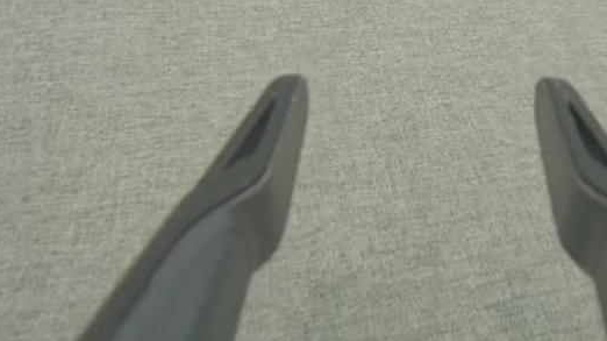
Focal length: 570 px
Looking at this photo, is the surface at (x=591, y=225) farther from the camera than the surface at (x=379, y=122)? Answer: no
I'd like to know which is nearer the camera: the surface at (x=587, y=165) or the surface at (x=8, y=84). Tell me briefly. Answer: The surface at (x=587, y=165) is closest.
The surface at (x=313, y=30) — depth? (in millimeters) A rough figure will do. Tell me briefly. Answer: Looks like 219mm.
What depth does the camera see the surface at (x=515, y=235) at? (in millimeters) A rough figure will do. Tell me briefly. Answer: Its depth is about 161mm.
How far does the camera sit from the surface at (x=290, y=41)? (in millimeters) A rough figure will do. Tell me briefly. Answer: Around 214mm.
